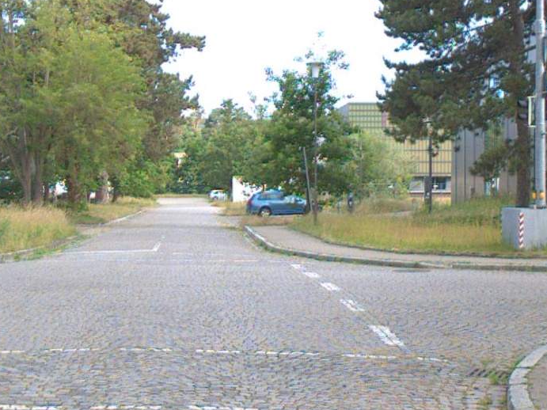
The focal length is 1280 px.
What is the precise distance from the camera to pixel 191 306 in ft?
53.4

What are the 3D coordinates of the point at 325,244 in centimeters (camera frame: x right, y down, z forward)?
(141, 102, 3471)

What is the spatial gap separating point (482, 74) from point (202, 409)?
40122mm

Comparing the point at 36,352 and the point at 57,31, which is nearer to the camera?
the point at 36,352

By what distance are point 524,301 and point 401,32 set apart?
2706 centimetres

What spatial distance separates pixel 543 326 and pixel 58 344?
228 inches

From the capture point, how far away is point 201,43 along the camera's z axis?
7112 cm

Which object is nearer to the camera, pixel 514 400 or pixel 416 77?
pixel 514 400

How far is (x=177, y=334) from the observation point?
13044 mm

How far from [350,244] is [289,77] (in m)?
23.0

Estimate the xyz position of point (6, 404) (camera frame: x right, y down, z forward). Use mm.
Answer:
(-1883, 1340, 8971)

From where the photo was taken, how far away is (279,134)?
52943 mm

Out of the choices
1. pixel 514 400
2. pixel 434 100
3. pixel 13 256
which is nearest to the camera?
pixel 514 400

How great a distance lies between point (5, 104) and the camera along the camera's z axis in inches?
2522

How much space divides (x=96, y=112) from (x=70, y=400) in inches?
1827

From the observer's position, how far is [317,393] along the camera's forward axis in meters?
9.84

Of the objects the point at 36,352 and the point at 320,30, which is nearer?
the point at 36,352

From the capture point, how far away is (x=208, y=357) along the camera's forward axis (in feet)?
38.4

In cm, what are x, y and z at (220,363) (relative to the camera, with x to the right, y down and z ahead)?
(-47, 133, 1128)

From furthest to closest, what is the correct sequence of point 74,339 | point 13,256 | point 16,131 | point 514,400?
point 16,131 > point 13,256 > point 74,339 > point 514,400

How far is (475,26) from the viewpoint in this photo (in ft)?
139

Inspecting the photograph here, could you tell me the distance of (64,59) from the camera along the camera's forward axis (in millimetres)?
57630

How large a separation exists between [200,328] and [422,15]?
31.3 m
